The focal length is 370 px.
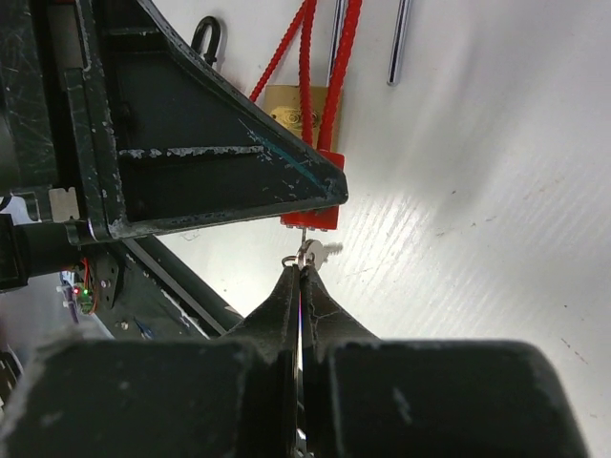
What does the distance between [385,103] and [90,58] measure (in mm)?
163

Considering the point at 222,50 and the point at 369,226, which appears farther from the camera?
the point at 222,50

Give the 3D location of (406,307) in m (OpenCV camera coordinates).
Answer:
(0.063, 0.048, 0.231)

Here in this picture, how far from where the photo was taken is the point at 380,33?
0.217 m

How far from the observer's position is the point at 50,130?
10.3cm

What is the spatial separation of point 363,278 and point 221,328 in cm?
16.8

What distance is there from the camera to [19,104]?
0.330 feet

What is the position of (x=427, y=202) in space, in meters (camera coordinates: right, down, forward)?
(0.070, -0.016, 0.215)

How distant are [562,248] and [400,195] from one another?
8.7 centimetres

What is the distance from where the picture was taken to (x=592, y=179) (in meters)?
0.169

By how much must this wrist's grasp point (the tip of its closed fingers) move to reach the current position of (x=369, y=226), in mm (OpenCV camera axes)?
(43, -19, 89)

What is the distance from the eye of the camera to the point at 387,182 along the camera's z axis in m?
0.227

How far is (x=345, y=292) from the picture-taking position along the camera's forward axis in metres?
0.255

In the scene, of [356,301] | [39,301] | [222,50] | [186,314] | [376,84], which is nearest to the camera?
[376,84]

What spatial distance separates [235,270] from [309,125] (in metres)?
0.179

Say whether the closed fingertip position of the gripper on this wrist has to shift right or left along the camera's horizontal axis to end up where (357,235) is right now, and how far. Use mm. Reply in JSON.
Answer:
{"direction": "right", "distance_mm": 36}

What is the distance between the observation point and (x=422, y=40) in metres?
0.204

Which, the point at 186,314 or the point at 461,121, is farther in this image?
the point at 186,314

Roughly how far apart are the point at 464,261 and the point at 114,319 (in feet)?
1.321

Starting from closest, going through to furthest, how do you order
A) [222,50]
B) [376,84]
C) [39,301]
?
1. [376,84]
2. [222,50]
3. [39,301]

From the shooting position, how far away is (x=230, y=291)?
1.061 ft

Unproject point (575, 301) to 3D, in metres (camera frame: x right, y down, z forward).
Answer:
(0.131, 0.035, 0.179)

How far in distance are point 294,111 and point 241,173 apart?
0.126m

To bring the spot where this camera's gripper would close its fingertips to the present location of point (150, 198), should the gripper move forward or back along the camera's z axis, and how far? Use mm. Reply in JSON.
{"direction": "back", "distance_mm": 31}

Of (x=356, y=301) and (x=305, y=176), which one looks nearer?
(x=305, y=176)

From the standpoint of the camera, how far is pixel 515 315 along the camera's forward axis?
0.196 meters

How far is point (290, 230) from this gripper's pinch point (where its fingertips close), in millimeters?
128
